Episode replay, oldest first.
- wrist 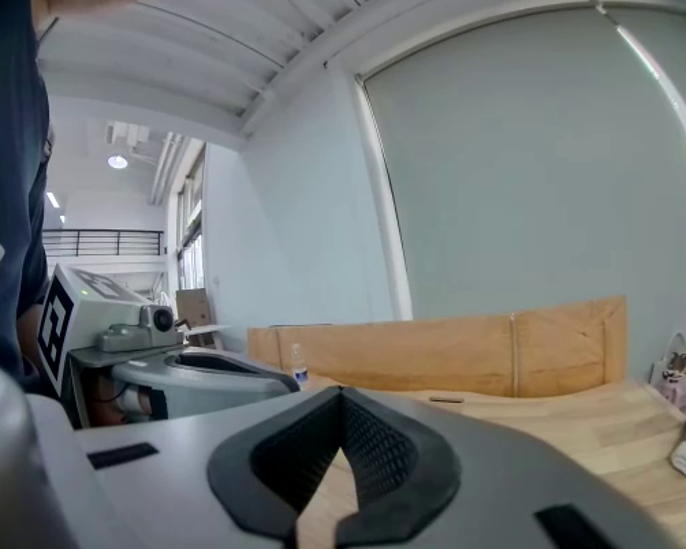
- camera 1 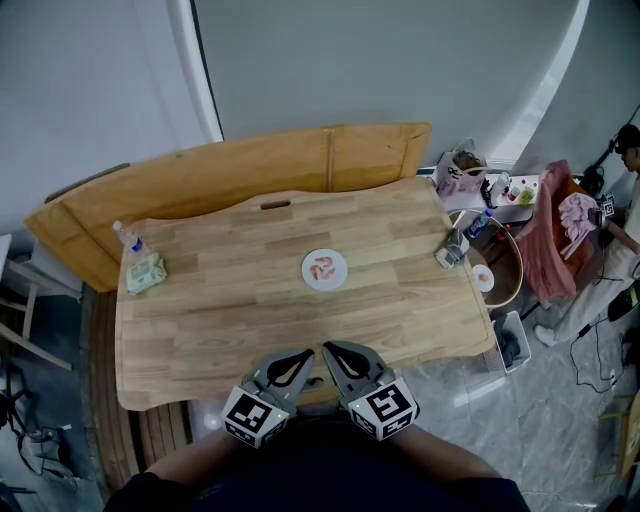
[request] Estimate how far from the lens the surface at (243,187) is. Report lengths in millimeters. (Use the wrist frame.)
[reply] 1735 mm.
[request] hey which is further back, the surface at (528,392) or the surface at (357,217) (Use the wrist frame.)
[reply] The surface at (357,217).
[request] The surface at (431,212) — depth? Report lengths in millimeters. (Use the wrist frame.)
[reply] 929 mm.
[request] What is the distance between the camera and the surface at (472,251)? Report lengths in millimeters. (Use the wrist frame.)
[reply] 822 mm.
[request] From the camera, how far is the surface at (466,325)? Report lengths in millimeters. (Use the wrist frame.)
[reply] 627 mm.
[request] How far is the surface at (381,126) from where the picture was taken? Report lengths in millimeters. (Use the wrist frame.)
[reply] 1072 mm.
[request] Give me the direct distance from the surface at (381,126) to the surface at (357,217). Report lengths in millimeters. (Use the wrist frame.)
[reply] 629 mm.
